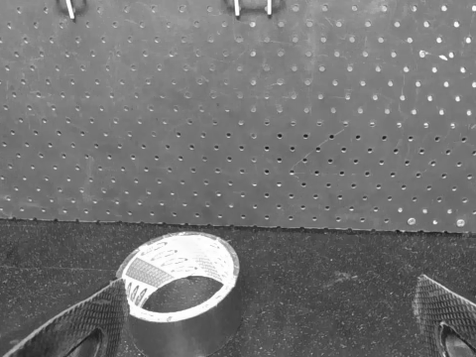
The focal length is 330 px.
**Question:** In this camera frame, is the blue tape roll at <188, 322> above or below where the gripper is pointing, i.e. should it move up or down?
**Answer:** down

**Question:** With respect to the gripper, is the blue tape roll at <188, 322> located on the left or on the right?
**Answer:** left

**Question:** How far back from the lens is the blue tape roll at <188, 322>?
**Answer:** 21.0 cm

